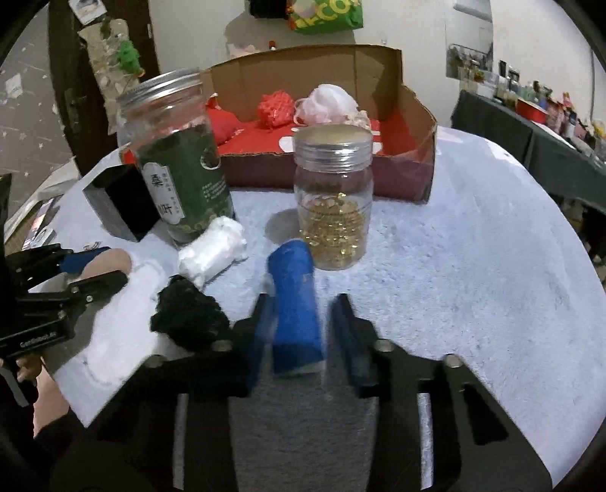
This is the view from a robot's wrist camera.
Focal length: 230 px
Estimate how far the spot at [258, 69] lies from the spot at [483, 296] in the physical scene.
=> around 46 cm
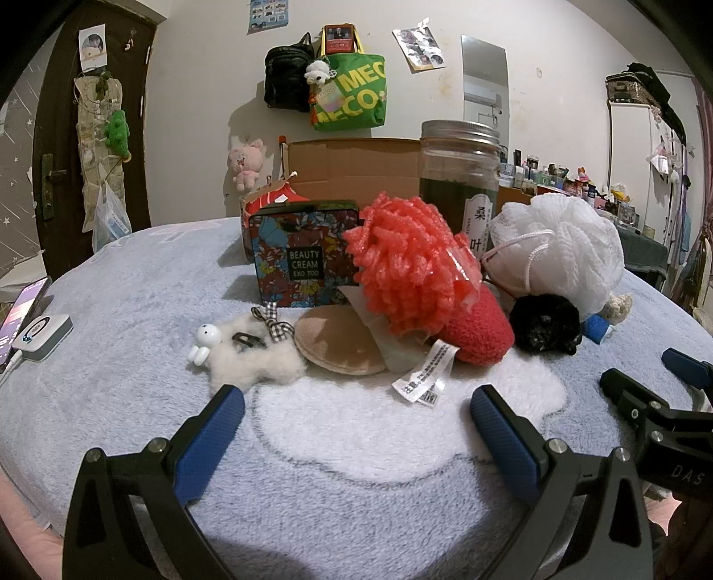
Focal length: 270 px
Estimate how far the spot at [505, 429] lies from the spot at [254, 520] in the physical scene.
=> around 9 cm
